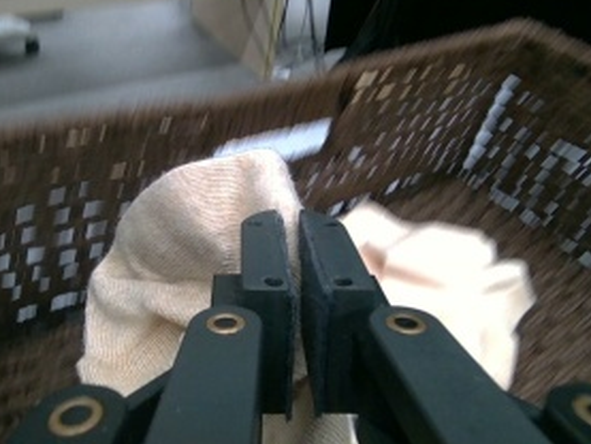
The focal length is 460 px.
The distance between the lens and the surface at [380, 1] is 134 centimetres.
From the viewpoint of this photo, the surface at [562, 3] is 123 centimetres away.
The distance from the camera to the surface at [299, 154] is 26 centimetres.
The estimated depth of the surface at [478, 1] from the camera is 141 centimetres.
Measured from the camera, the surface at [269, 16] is 158 centimetres away.
